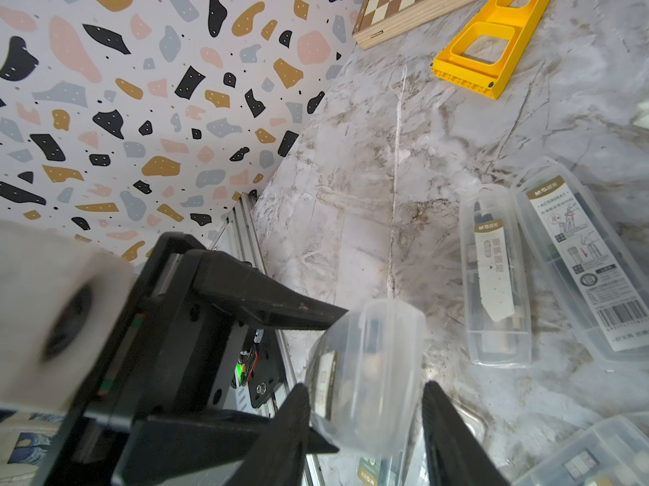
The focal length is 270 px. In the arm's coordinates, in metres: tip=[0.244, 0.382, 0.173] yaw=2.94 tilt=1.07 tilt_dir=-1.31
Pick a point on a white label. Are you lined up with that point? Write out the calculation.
White label: pixel (621, 312)
Where the gripper would land if lowered straight down: (499, 389)
Gap right in the picture ≈ 0.081 m
Gap up in the picture ≈ 0.039 m
Picture right, in the arm's axes = (cos(yaw), sin(yaw)) = (cos(2.94), sin(2.94)) = (-0.980, 0.200)
Picture up, in the arm's axes = (-sin(yaw), cos(yaw)) = (-0.200, -0.980)
Move = gap right · picture right + gap up · picture up = 0.081 · (-0.980, 0.200) + 0.039 · (-0.200, -0.980) = (-0.087, -0.022) m
Goal = tip + move = (0.244, 0.382) + (-0.087, -0.022) = (0.157, 0.360) m
Distance to move = √((-0.087)² + (-0.022)²) = 0.090 m
Lined up (within 0.02 m)? 0.090 ≥ 0.02, so no
